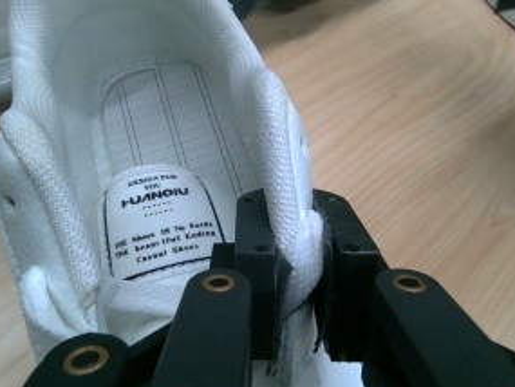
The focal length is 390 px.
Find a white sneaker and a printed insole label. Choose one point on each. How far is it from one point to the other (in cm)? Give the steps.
White sneaker: pixel (152, 129), depth ~ 16.0 cm
Printed insole label: pixel (159, 225), depth ~ 11.9 cm
Difference in the image plane ~ 4.0 cm
Depth difference = 16.0 - 11.9 = 4.1 cm
Total distance = sqrt(difference in the image plane**2 + depth difference**2) = sqrt(4.0**2 + 4.1**2) = 5.7 cm
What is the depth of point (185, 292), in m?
0.071
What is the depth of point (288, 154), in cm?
9.4
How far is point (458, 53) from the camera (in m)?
0.384
